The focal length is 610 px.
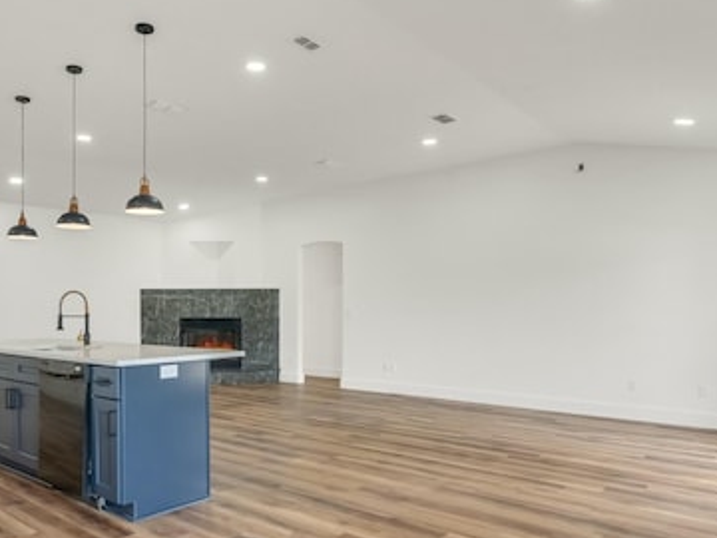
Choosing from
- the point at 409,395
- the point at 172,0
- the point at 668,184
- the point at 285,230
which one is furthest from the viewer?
the point at 285,230

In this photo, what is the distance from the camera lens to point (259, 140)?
623cm

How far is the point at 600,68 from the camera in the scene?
14.4 feet

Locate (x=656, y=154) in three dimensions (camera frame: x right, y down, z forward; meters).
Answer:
(2.98, -1.14, 6.73)

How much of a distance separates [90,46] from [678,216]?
223 inches

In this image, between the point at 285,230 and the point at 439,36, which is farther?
the point at 285,230

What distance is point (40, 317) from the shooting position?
27.4 ft

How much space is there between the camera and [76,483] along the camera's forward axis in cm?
356

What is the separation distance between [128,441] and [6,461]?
167 centimetres

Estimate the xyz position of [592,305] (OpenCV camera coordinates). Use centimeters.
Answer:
(249, 42, 700)

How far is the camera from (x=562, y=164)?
7282 millimetres

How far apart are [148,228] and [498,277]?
5995 mm

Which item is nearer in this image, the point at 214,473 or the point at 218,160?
the point at 214,473

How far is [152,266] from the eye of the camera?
1035 centimetres

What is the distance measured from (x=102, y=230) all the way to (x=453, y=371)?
5851 millimetres

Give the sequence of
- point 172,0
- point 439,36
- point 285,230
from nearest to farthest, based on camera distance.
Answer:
point 172,0 → point 439,36 → point 285,230

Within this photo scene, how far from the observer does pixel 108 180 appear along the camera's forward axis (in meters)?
7.43

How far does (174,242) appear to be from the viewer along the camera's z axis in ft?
34.4

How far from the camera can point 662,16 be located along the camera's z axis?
11.4 feet

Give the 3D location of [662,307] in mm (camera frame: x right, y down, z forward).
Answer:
(3028, 412, 6633)

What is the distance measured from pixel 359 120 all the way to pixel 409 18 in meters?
2.09

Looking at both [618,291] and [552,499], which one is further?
[618,291]

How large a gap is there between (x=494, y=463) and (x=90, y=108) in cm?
430
